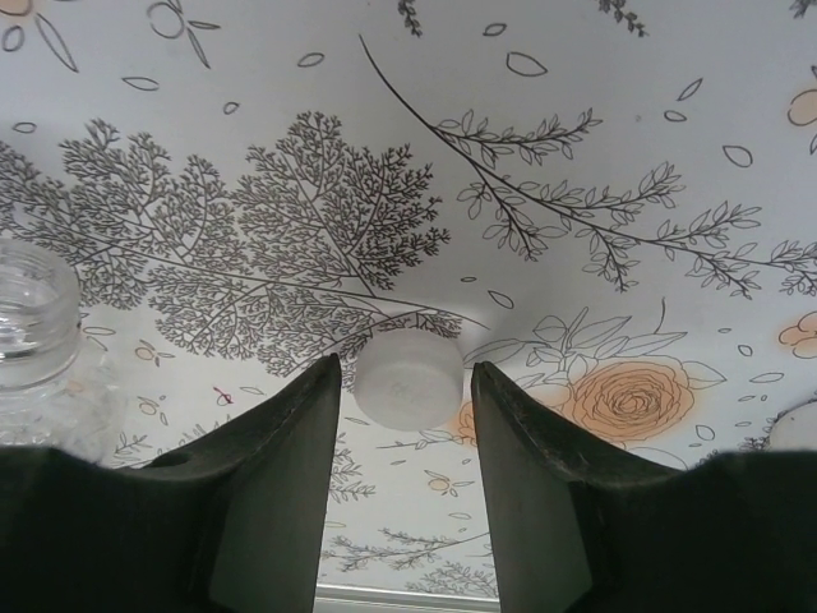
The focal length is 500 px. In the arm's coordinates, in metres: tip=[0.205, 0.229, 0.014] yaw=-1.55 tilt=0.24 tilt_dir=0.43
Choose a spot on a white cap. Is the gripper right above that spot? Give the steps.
White cap: at (409, 377)
Spot straight below the gripper: (405, 369)
Offset right in the picture ~ 0.002 m
Offset up in the picture ~ 0.002 m
Picture right, in the arm's axes = (cos(yaw), sin(yaw)) = (cos(-1.55), sin(-1.55)) = (0.021, -1.000)
Picture up, in the arm's axes = (-sin(yaw), cos(yaw)) = (1.000, 0.021)
Move = offset right * picture right + offset up * picture up = 0.002 * (0.021, -1.000) + 0.002 * (1.000, 0.021) = (0.002, -0.002) m
Target = tip + move = (0.205, 0.229) + (0.002, -0.002) = (0.207, 0.227) m
Distance to move = sqrt(0.002**2 + (-0.002)**2) = 0.003 m
Lined up (within 0.02 m)? 0.003 < 0.02, so yes
